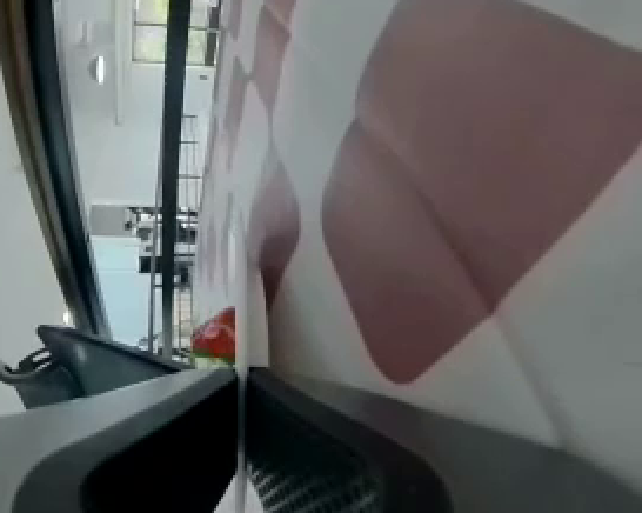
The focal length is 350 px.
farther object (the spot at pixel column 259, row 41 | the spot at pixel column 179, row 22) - the spot at pixel column 179, row 22
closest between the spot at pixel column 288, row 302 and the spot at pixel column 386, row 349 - the spot at pixel column 386, row 349
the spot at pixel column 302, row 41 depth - 14 cm
